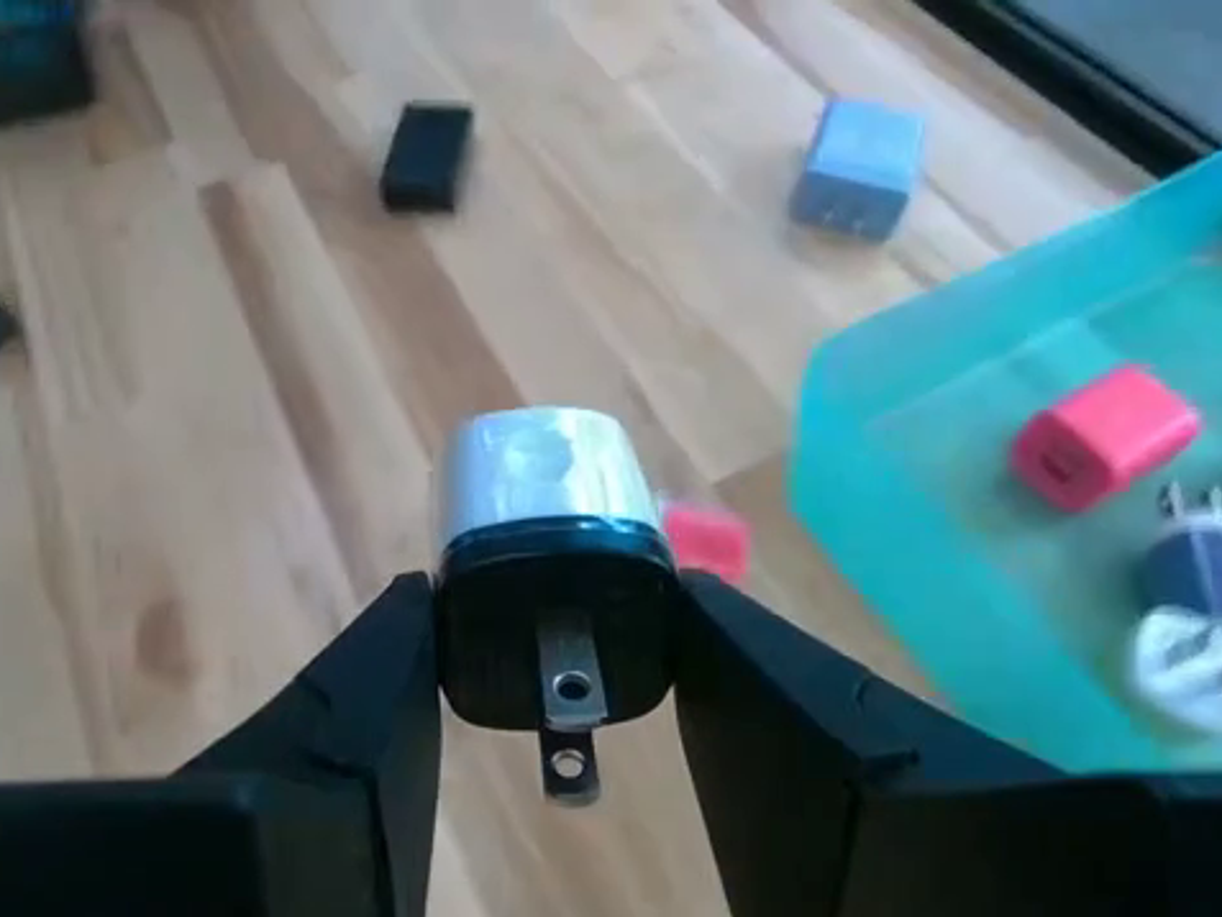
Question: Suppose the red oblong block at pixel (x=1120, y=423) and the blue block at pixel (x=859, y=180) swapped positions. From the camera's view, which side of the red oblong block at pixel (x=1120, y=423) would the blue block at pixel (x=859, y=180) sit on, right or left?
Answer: right

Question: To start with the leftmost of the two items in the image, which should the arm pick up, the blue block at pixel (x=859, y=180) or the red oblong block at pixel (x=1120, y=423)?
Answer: the blue block

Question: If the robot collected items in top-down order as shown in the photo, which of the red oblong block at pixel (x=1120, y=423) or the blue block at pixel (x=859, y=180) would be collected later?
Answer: the red oblong block

